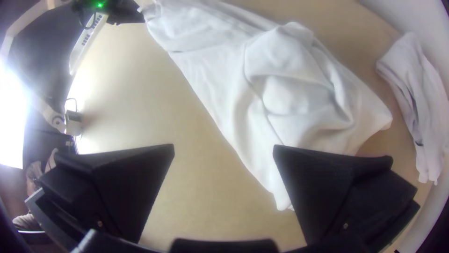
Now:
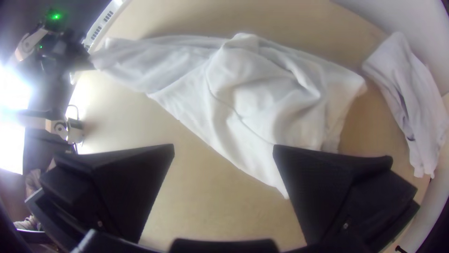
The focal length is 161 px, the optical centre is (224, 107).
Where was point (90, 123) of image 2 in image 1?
[90, 115]
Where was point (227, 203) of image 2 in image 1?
[231, 204]
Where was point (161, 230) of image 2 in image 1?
[161, 228]
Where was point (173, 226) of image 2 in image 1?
[174, 224]
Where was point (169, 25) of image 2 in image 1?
hidden
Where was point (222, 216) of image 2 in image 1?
[226, 217]
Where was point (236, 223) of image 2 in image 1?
[241, 224]
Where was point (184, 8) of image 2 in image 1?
out of view
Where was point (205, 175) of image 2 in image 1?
[209, 174]
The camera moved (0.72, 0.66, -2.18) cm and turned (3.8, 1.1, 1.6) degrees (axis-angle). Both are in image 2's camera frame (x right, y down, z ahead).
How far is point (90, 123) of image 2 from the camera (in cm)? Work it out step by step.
In image 1: (90, 115)
Lens distortion: too large to triangulate
Estimated depth: about 37.4 cm
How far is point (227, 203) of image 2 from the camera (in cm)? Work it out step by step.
In image 1: (231, 204)
Lens distortion: too large to triangulate
Estimated depth: about 21.9 cm
